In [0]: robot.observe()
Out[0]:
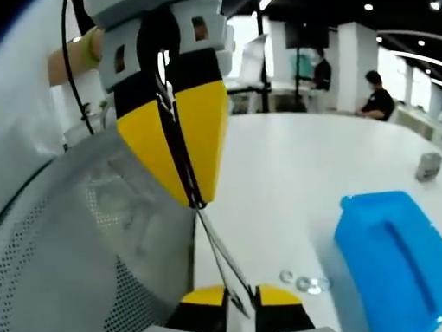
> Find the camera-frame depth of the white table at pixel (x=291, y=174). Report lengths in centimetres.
30.4 cm
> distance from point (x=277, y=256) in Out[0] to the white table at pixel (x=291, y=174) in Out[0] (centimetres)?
17.0 cm
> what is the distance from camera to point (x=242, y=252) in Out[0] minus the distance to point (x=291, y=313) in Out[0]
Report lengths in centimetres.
12.4 cm
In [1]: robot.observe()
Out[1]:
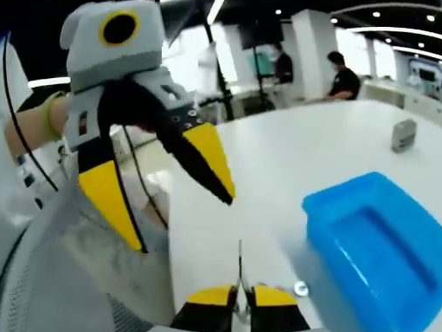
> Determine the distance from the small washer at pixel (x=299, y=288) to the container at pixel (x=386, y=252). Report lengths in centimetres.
10.8 cm
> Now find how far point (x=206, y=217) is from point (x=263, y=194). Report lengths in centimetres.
9.4 cm
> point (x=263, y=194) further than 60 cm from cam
no
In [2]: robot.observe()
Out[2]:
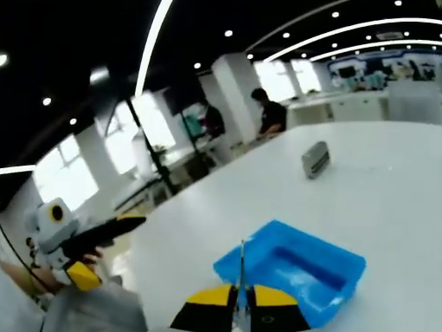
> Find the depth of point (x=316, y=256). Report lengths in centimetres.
19.9 cm
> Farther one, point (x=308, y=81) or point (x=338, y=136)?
point (x=308, y=81)
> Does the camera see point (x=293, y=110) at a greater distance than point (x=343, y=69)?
no
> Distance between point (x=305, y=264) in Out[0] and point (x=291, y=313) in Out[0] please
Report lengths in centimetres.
11.7 cm
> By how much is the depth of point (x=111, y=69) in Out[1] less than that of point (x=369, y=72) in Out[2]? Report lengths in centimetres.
307.9 cm
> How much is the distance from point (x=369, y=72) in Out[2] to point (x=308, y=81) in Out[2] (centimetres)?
258.0 cm
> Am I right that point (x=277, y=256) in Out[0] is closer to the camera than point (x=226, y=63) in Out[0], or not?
no
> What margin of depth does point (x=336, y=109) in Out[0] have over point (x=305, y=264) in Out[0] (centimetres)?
343.3 cm
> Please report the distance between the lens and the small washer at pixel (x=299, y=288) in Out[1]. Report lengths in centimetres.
13.2 cm
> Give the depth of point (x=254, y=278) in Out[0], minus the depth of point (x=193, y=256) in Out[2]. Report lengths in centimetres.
-19.8 cm
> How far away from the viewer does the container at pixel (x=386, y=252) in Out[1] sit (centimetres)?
12.0 cm
